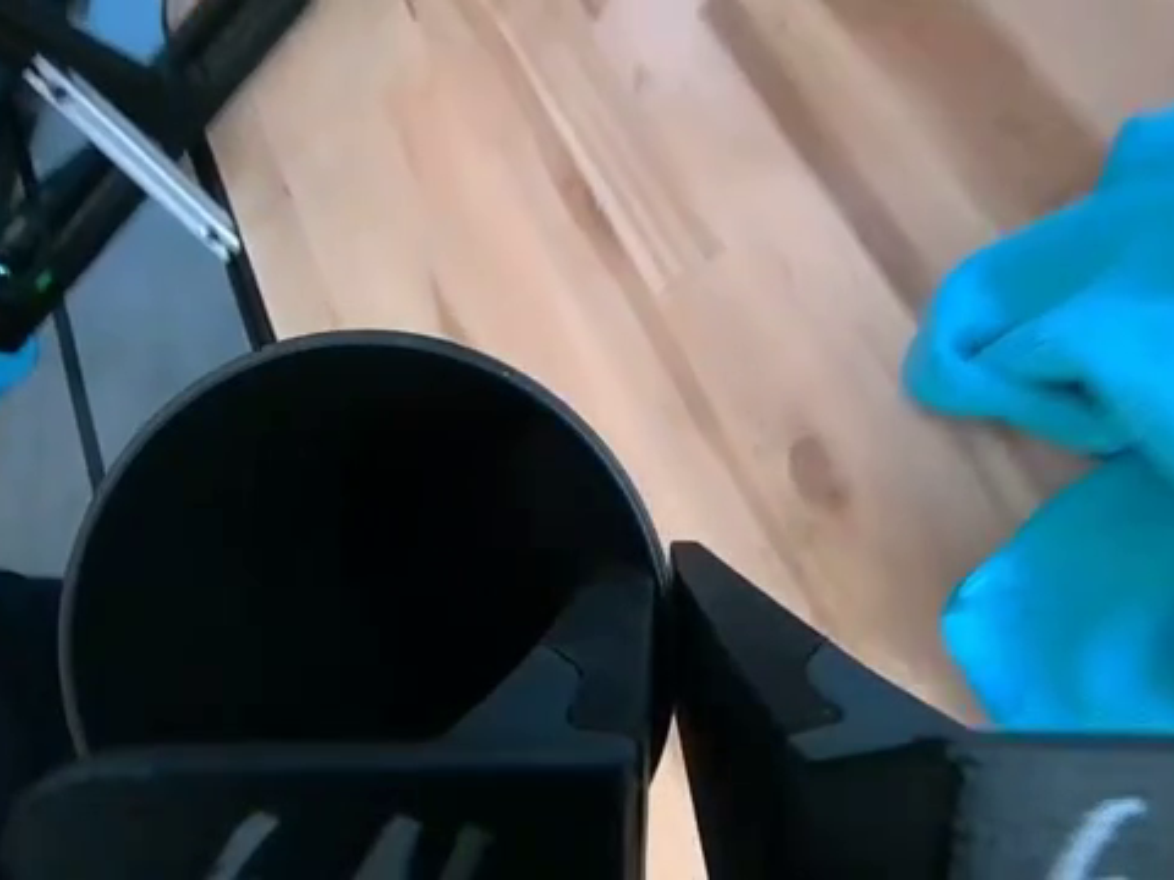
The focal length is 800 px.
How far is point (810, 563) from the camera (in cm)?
32.6
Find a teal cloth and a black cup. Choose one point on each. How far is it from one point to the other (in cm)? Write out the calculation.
Teal cloth: at (1143, 331), depth ~ 22.6 cm
Black cup: at (365, 509), depth ~ 13.9 cm
Offset across the image ~ 20.4 cm
Depth offset = 22.6 - 13.9 = 8.7 cm
Total distance = sqrt(offset across the image**2 + depth offset**2) = sqrt(20.4**2 + 8.7**2) = 22.2 cm
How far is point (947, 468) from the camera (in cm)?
30.4
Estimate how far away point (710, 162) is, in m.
0.370
